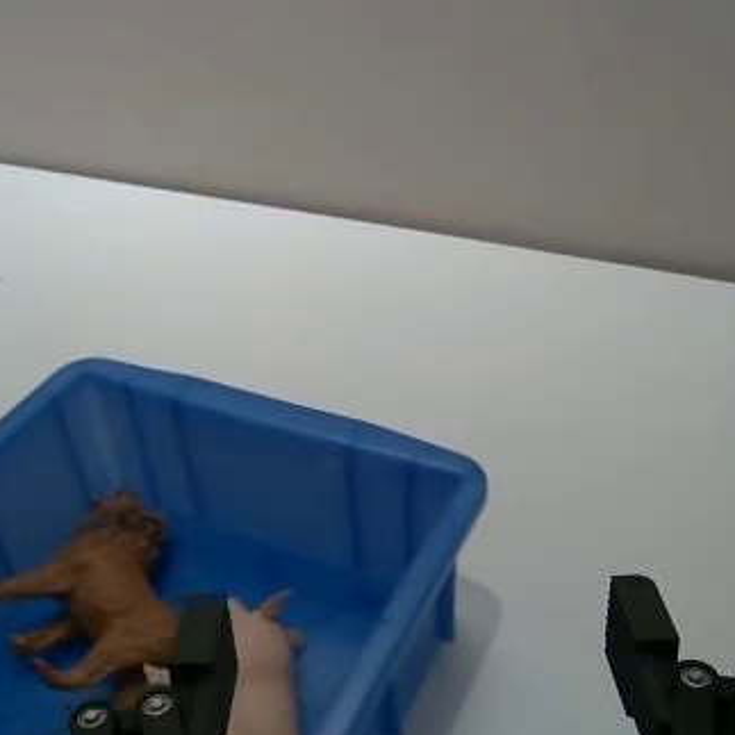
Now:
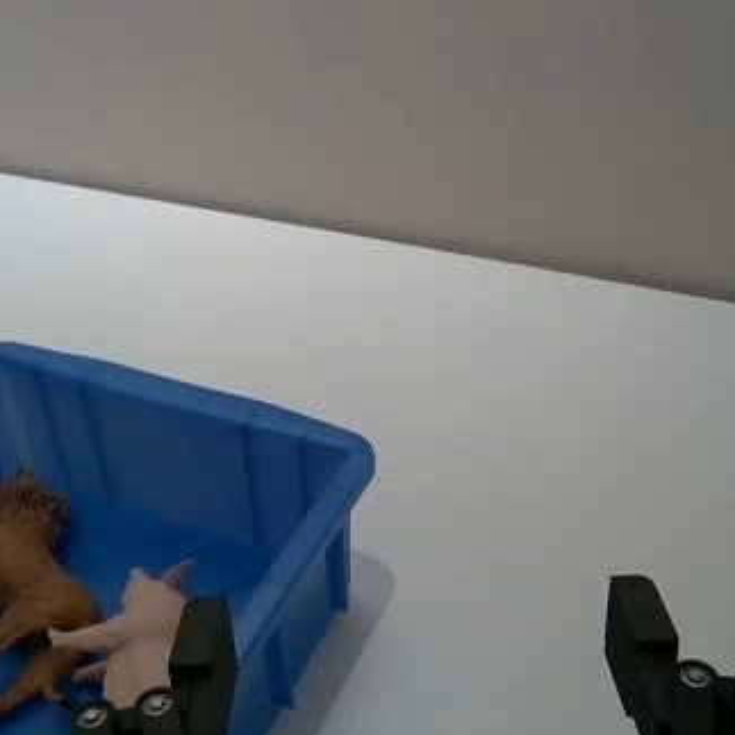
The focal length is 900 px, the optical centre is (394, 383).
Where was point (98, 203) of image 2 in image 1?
[174, 204]
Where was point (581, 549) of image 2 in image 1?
[699, 573]
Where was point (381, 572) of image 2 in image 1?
[488, 599]
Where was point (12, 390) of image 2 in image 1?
[103, 408]
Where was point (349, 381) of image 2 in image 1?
[440, 389]
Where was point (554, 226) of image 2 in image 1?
[649, 221]
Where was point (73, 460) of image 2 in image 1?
[164, 479]
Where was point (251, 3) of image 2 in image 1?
out of view
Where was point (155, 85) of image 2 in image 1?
[231, 82]
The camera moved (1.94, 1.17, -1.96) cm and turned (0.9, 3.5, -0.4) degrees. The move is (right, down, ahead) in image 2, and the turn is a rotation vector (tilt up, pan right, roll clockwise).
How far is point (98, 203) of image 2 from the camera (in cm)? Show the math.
Same point in image 1: (174, 204)
Lens distortion: small
Without the rotation = (174, 204) rotated by (-0.9, -3.5, 0.4) degrees = (117, 214)
Parallax in x = 117 - 98 = 19 px
Pixels from centre = 117 - 394 = -277 px
Depth = (focal length * move right - pixels from centre * move ahead) / parallax = (900 * 1.94 - (-277) * (-1.96)) / 19 = (1746 - 542.92) / 19 = 1203.08 / 19 = 63.3 cm
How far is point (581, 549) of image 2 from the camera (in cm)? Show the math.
Same point in image 1: (699, 573)
Lens distortion: small
Without the rotation = (699, 573) rotated by (-0.9, -3.5, 0.4) degrees = (638, 586)
Parallax in x = 638 - 581 = 57 px
Pixels from centre = 638 - 394 = 244 px
Depth = (focal length * move right - pixels from centre * move ahead) / parallax = (900 * 1.94 - 244 * (-1.96)) / 57 = (1746 - (-478.24)) / 57 = 2224.24 / 57 = 39.0 cm
